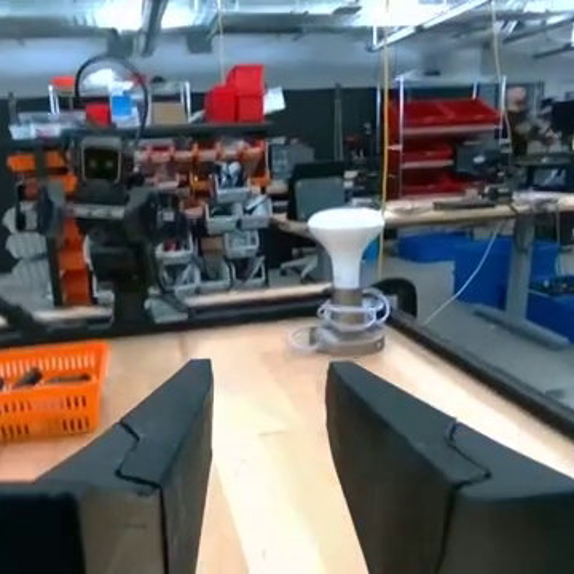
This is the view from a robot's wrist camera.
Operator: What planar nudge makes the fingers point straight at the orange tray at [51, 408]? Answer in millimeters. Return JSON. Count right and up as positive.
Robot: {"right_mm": -165, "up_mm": -218}
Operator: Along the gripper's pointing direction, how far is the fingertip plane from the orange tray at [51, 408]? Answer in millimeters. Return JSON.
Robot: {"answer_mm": 313}
